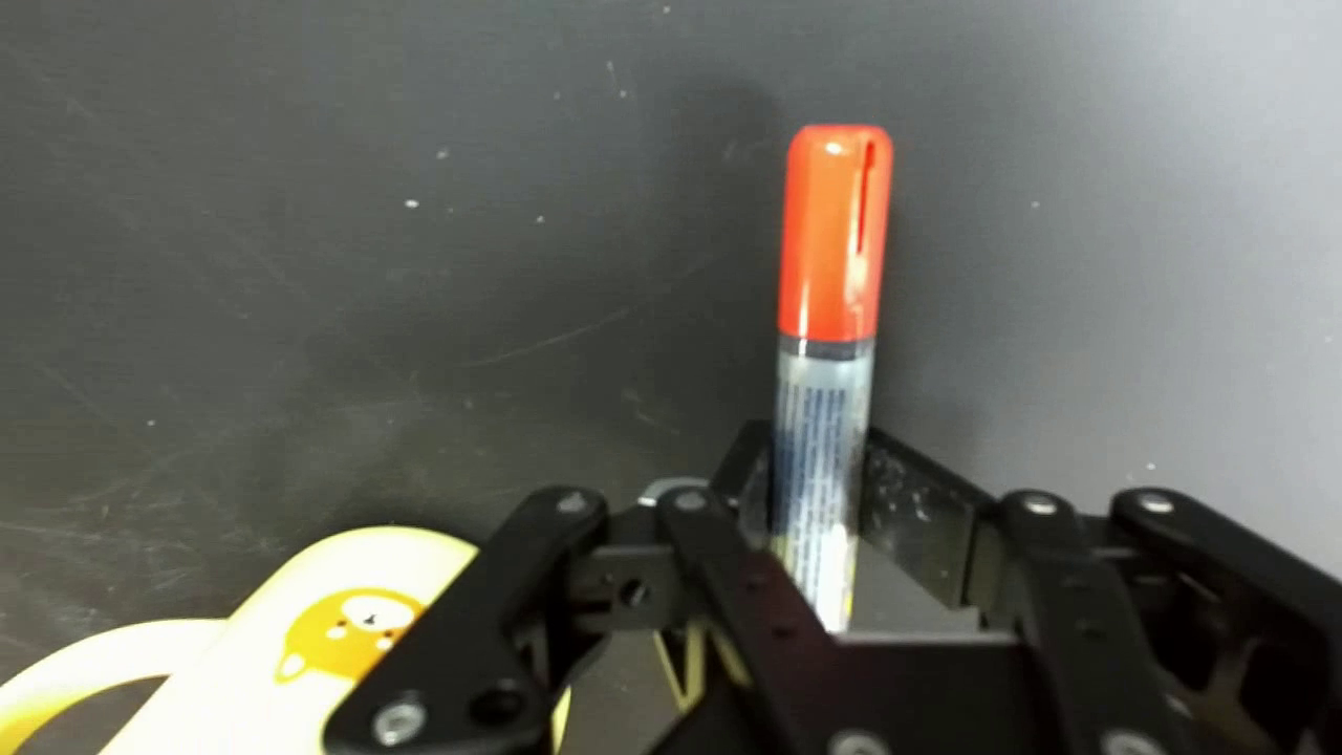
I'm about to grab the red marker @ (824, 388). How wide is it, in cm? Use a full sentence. Width-wise, the red marker @ (824, 388) comes in at 1.8 centimetres.
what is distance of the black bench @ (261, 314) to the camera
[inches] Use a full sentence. Seen from the camera, the black bench @ (261, 314) lies at a depth of 7.1 inches.
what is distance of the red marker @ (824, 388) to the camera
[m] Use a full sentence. Seen from the camera, the red marker @ (824, 388) lies at a depth of 0.145 metres.
